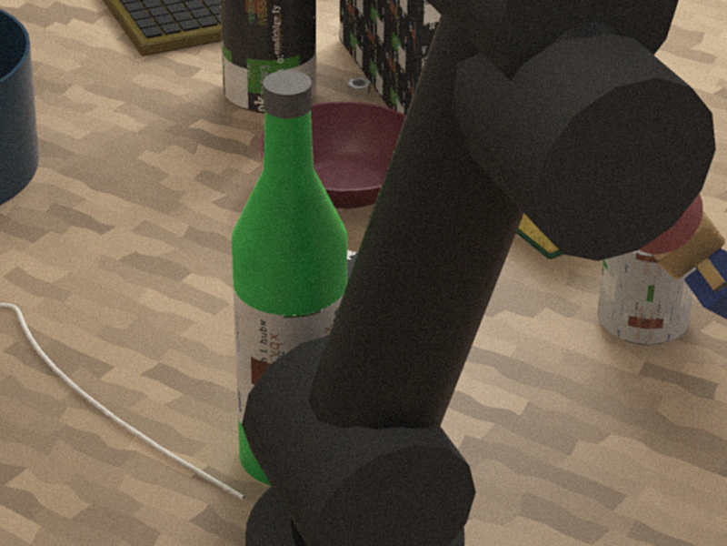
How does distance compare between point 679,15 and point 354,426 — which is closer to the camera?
point 354,426

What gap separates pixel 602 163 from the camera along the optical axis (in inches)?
36.75

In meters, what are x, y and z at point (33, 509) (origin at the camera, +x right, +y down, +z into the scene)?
(-0.226, 0.162, 1.239)

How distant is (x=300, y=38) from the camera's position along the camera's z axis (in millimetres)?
1639

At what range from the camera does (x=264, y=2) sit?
1604 millimetres

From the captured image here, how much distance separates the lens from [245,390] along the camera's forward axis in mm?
1228

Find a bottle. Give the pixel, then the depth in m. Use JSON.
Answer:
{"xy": [283, 248], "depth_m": 1.149}

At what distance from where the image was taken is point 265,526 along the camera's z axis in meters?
1.178

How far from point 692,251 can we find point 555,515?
0.240 m

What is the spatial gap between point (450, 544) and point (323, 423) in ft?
0.441

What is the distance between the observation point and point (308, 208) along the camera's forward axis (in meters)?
1.147

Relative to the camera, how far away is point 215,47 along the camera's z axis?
178.0cm

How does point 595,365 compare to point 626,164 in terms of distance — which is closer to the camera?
point 626,164

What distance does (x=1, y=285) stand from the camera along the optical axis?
1.451m

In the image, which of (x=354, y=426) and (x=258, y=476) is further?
(x=258, y=476)

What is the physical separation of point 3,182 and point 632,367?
0.556 meters

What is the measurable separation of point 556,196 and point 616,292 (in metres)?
0.457

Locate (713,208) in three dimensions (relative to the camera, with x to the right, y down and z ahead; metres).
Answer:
(0.301, -0.055, 1.556)
